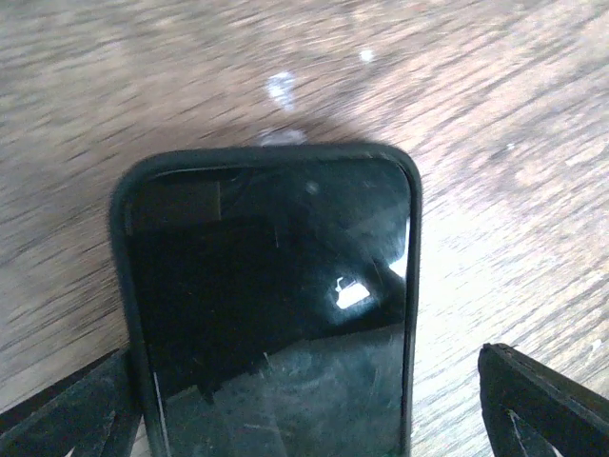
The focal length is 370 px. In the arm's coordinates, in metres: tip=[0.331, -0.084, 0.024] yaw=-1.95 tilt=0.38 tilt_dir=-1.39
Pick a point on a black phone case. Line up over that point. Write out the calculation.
Black phone case: at (257, 156)
Spot straight below the gripper: (309, 366)
Offset right in the image ≈ -0.011 m
Offset up in the image ≈ 0.054 m
Image right, in the arm's axes = (cos(yaw), sin(yaw)) = (cos(-1.95), sin(-1.95)) = (-0.370, -0.929)
Image up, in the arm's axes = (-sin(yaw), cos(yaw)) = (0.929, -0.370)
Move = offset right * image right + offset up * image up = -0.011 * (-0.370, -0.929) + 0.054 * (0.929, -0.370) = (0.054, -0.010) m
New position = tip + move = (0.331, -0.084) + (0.054, -0.010) = (0.385, -0.094) m
Length of the move = sqrt(0.054^2 + (-0.010)^2) = 0.055 m
Lined up before the move (within 0.02 m)? 0.055 >= 0.02, so no
